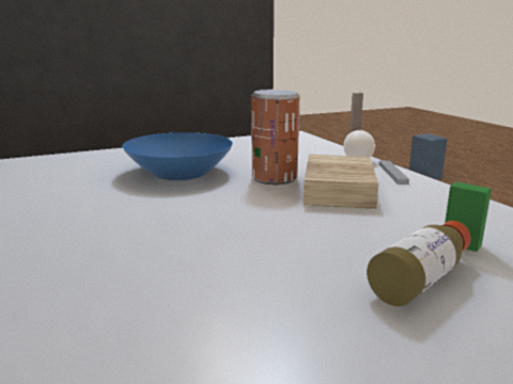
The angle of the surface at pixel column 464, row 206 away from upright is 0 degrees.
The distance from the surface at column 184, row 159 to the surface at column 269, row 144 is 11 centimetres.
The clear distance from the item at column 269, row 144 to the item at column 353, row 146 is 11 centimetres.
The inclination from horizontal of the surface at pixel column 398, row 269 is 90 degrees.
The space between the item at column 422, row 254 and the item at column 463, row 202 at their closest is 2 centimetres.
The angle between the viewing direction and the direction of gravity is 71 degrees.
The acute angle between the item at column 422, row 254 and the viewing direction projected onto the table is 47 degrees.
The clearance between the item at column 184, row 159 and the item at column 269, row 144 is 3 centimetres.
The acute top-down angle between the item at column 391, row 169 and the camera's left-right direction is 89 degrees.
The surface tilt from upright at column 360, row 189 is 1 degree.
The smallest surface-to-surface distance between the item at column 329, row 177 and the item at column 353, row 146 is 6 centimetres.
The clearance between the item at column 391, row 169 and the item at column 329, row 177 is 3 centimetres.
